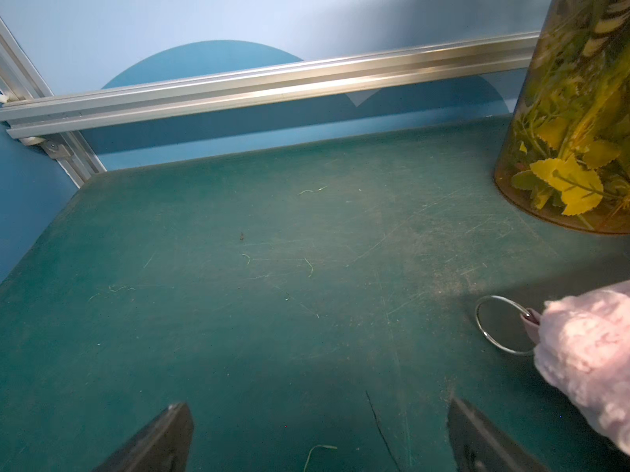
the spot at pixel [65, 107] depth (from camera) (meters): 0.317
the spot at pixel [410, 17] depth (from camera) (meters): 0.326
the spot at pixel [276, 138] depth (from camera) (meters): 0.390
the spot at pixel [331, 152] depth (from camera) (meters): 0.354
